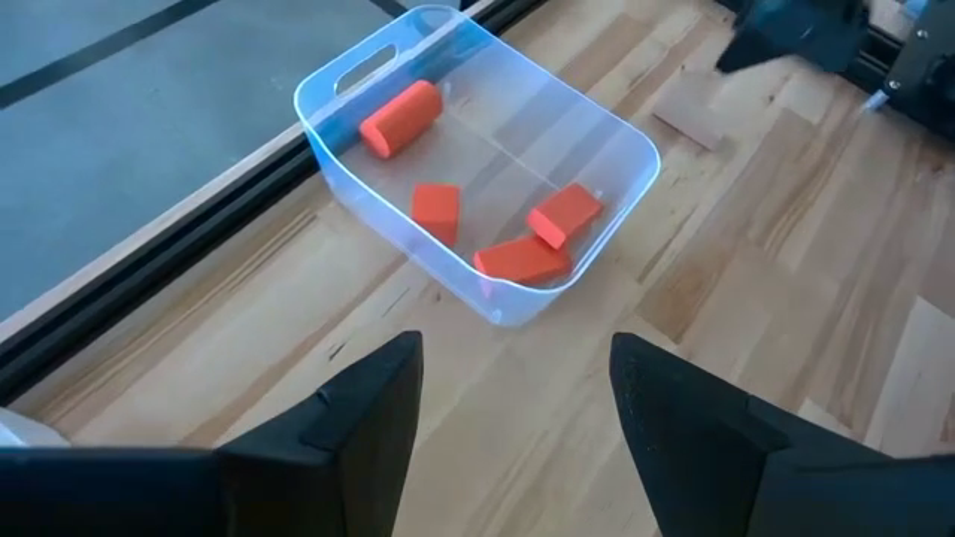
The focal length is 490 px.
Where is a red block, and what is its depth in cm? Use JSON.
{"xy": [561, 217], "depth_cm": 32.4}
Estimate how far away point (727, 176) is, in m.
0.403
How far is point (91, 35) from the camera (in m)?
1.530
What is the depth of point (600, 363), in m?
0.316
